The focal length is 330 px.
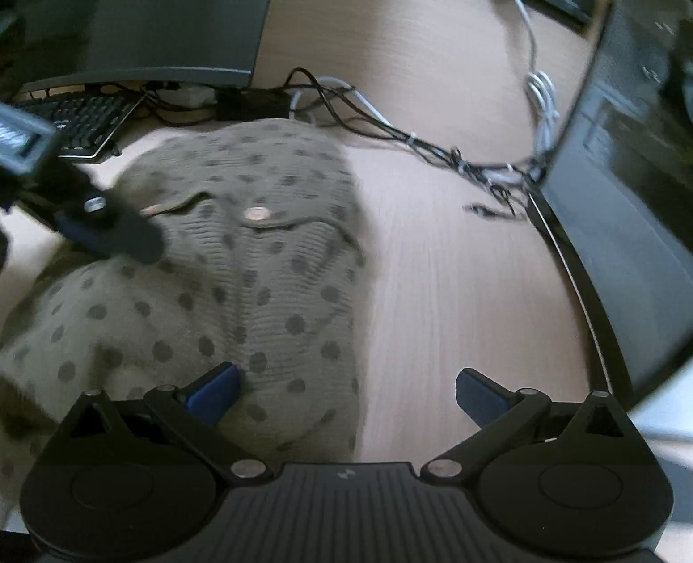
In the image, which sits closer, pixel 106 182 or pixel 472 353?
pixel 472 353

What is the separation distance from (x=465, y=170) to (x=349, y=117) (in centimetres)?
18.1

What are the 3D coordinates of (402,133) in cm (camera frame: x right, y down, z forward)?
(7.6, -20.5, 42.8)

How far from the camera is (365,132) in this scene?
1.402ft

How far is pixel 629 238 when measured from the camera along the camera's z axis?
0.196 metres

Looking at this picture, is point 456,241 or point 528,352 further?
point 456,241

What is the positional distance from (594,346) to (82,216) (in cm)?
37.5

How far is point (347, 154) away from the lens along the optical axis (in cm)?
40.0

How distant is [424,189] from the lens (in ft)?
1.234

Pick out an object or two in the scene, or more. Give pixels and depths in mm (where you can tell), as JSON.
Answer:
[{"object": "light wood-grain desk", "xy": [454, 302], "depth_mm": 243}, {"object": "black keyboard", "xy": [81, 122]}]

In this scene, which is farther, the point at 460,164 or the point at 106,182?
the point at 460,164

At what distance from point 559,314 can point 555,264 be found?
0.091m

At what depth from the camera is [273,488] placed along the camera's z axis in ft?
0.164

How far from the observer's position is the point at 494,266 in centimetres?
29.3

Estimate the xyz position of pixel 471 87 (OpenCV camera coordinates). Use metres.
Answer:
(0.174, -0.274, 0.390)

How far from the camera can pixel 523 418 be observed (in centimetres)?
7.2

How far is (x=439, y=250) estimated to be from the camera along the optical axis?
28.7 centimetres

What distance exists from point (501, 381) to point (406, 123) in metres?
0.388
